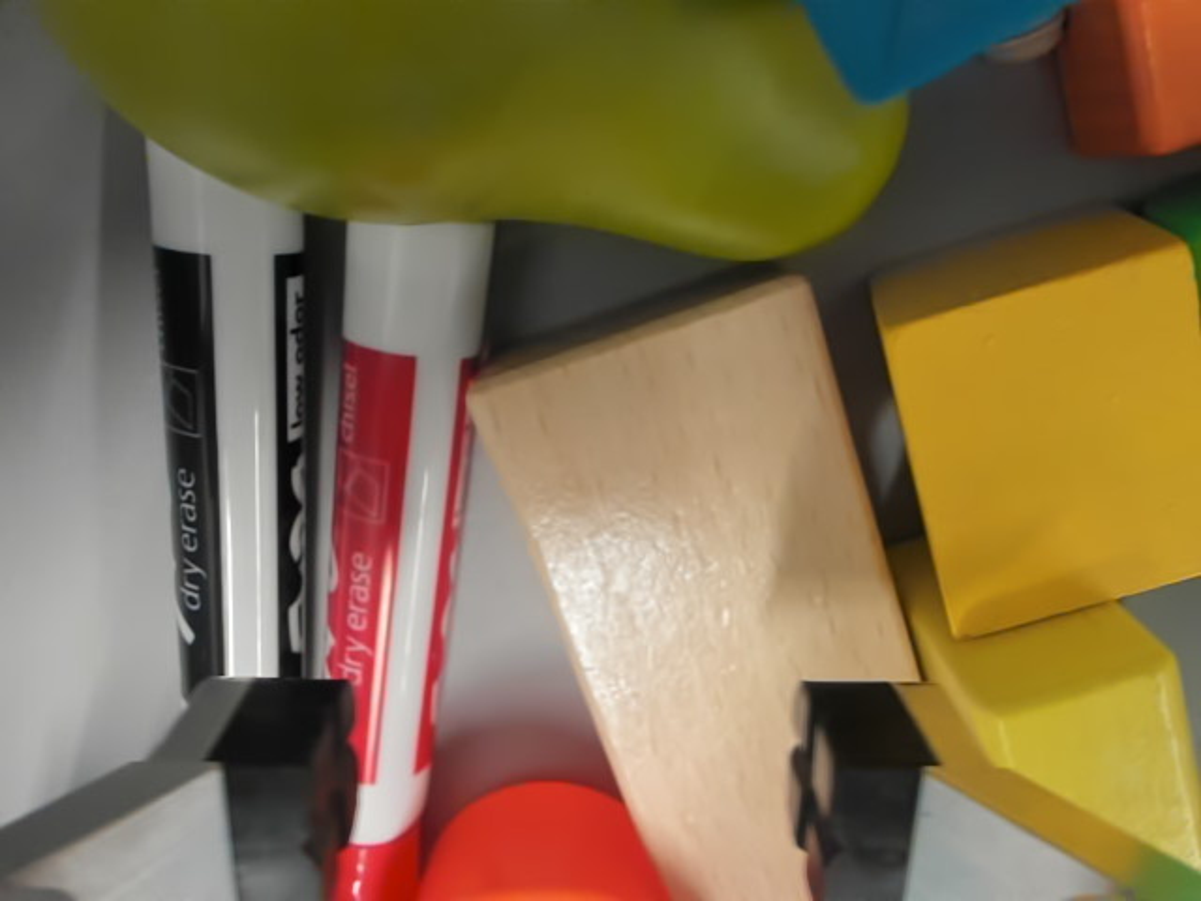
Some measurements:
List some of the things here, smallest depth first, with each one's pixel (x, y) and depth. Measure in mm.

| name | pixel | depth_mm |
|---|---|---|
| yellow wooden block | [1087, 706] | 104 |
| yellow wooden block | [1048, 381] | 105 |
| orange block | [1132, 68] | 107 |
| red dry erase marker | [415, 293] | 120 |
| natural wooden block | [687, 490] | 122 |

